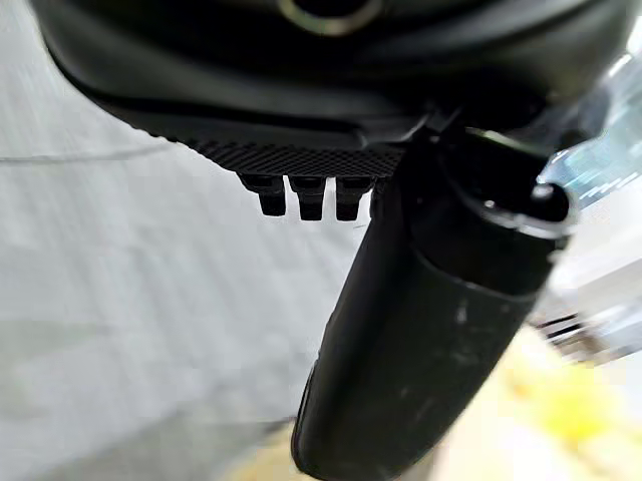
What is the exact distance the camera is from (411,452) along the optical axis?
0.080m

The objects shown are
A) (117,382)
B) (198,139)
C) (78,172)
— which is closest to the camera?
(198,139)

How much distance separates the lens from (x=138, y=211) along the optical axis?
2.869ft

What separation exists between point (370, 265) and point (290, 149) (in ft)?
0.105

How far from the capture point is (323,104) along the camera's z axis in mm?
52

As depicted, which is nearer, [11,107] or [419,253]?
[419,253]

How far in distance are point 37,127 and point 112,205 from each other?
289 millimetres

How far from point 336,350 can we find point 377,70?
0.058 metres

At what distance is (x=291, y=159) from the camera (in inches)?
2.96

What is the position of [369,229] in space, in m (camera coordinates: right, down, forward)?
(0.007, -0.005, 0.066)

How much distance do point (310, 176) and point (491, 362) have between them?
0.066 m

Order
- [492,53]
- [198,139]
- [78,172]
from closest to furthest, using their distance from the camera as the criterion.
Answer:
1. [492,53]
2. [198,139]
3. [78,172]

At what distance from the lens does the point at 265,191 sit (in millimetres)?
129

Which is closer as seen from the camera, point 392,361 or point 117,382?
point 392,361

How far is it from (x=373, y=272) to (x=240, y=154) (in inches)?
1.68

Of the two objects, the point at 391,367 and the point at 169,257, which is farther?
the point at 169,257

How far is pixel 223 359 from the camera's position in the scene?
2.651 ft

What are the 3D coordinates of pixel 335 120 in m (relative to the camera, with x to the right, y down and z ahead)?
(0.000, -0.024, 0.055)

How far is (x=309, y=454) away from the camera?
91mm

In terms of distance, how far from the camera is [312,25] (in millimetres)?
41

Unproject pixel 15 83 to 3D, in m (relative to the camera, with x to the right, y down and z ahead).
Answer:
(-0.905, -0.478, 0.825)

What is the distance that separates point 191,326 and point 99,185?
1.538 feet

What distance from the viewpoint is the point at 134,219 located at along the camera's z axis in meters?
0.851
